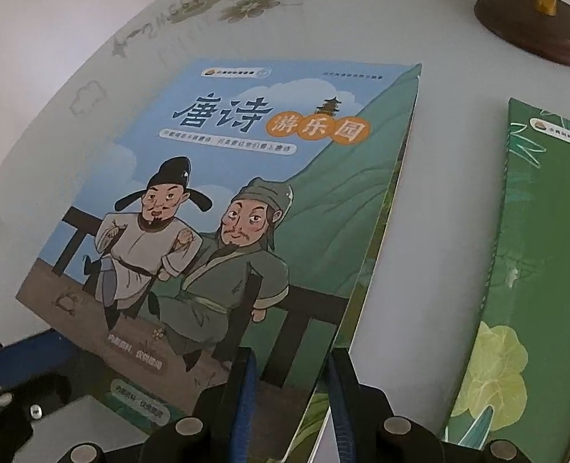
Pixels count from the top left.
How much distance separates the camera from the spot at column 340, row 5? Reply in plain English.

Seen from the camera, the spot at column 340, row 5 lies at a depth of 30.5 cm.

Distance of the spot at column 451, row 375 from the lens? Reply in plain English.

The spot at column 451, row 375 appears at a camera distance of 12.3 cm.

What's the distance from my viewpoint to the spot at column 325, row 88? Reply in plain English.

The spot at column 325, row 88 appears at a camera distance of 19.0 cm.

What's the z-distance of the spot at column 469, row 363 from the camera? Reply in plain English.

The camera is separated from the spot at column 469, row 363 by 12.0 cm.

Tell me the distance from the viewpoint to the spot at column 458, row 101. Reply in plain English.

The range from the camera to the spot at column 458, row 101 is 19.8 cm.

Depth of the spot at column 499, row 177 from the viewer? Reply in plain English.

From the viewpoint of this photo, the spot at column 499, row 177 is 16.3 cm away.

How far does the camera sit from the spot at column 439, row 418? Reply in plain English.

In camera coordinates, the spot at column 439, row 418 has a depth of 11.6 cm.

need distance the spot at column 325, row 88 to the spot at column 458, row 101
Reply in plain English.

The direct distance between the spot at column 325, row 88 and the spot at column 458, row 101 works out to 8.9 cm.

